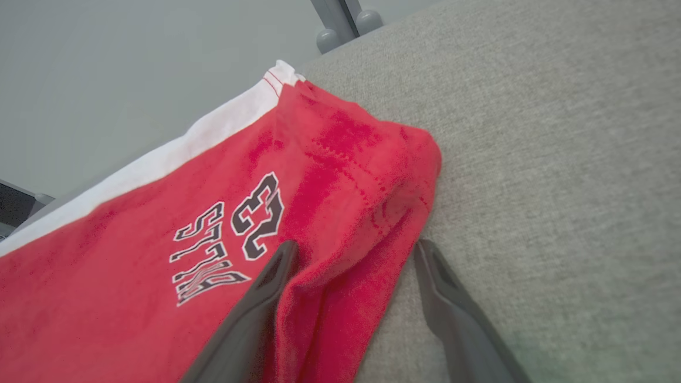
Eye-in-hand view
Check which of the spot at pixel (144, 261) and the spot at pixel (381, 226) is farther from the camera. the spot at pixel (144, 261)
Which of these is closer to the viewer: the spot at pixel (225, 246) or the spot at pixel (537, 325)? the spot at pixel (537, 325)
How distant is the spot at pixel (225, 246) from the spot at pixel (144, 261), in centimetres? 4.5 cm
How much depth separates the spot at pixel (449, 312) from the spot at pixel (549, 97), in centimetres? 3.1 cm
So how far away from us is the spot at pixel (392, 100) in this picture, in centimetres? 13.7 cm
